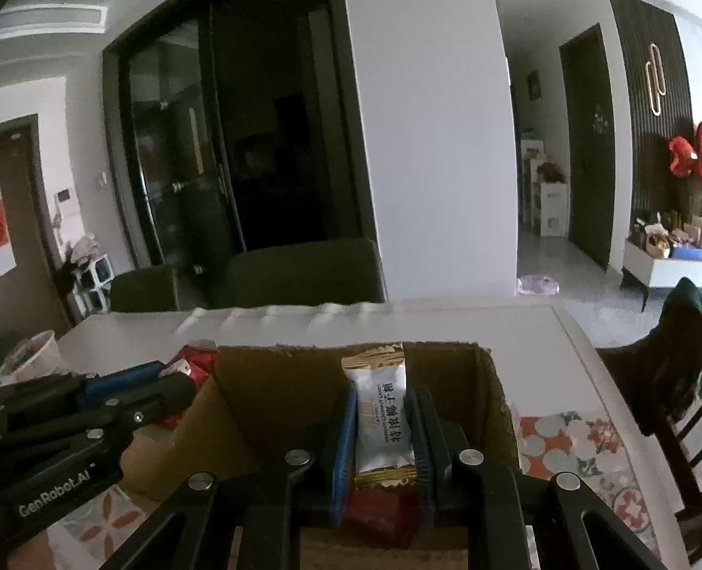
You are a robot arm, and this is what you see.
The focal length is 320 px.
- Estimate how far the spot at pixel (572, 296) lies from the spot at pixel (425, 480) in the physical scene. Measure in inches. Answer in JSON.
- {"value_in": 92.5}
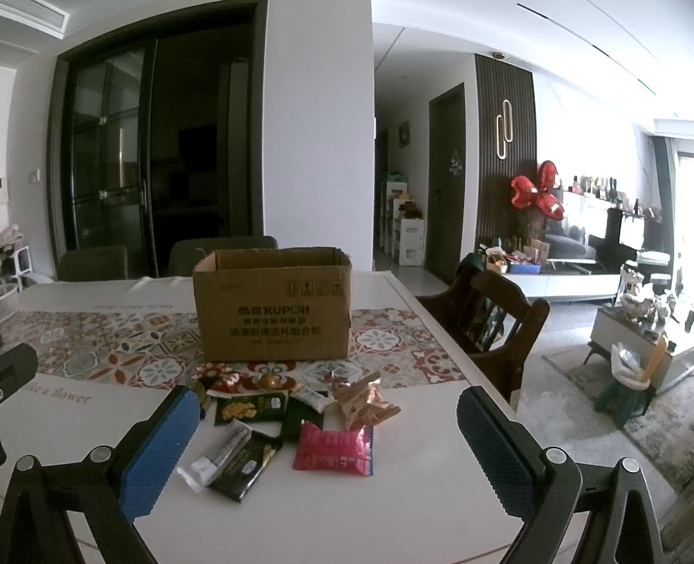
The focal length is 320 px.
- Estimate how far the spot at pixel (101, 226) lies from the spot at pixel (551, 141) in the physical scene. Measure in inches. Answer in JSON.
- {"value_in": 152.3}
